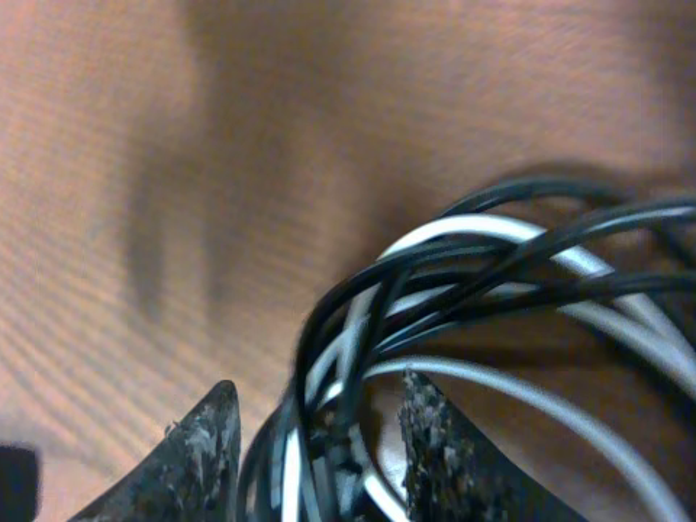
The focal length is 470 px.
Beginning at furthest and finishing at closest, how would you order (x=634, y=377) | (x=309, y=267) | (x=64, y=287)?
(x=64, y=287) > (x=309, y=267) > (x=634, y=377)

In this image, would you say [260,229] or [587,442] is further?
[260,229]

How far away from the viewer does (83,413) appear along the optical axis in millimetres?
160

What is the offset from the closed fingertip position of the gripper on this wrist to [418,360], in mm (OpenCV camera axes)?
(26, -9, 26)

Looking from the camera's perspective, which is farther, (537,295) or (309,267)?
(309,267)

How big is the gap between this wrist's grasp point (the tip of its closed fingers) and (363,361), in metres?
0.027

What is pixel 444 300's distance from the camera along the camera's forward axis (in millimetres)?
114

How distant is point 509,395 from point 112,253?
0.137m

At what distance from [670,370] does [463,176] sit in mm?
62

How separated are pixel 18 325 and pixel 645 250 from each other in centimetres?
21.1

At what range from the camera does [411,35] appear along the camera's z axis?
13.2cm

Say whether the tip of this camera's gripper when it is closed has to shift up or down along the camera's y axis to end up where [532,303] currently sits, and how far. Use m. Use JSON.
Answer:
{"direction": "up", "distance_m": 0.025}

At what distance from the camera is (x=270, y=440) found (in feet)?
0.411

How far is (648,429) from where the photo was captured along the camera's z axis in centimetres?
10.4

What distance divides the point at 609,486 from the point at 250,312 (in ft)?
0.323

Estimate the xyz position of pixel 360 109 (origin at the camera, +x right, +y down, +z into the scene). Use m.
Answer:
(0.003, -0.043, 0.135)

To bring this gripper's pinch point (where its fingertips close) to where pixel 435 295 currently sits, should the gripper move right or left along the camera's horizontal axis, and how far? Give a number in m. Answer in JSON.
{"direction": "right", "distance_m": 0.029}

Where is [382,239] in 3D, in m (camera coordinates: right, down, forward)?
(0.009, -0.006, 0.129)

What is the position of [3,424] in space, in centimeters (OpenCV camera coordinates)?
(-13.7, 6.5, 17.5)

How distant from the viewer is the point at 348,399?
0.114 meters

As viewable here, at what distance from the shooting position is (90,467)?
157mm

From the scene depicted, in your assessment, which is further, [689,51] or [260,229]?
[260,229]

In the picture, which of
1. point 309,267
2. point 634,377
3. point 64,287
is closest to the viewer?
point 634,377

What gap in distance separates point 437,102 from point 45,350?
165 mm

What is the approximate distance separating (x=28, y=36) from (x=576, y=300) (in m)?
0.234

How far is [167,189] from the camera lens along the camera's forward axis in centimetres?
15.7

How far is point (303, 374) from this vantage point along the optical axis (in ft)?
0.392
